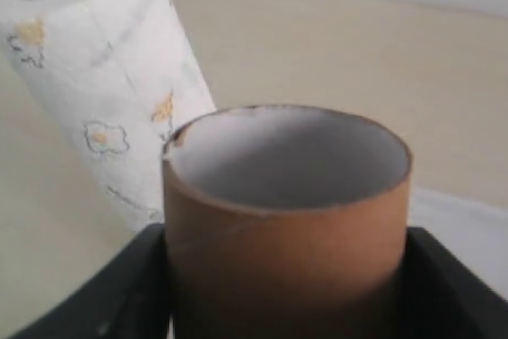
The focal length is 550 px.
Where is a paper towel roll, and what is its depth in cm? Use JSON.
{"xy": [76, 8], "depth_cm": 22.6}
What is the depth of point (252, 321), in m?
0.09
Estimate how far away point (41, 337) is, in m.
0.07
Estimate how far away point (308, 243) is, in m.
0.09
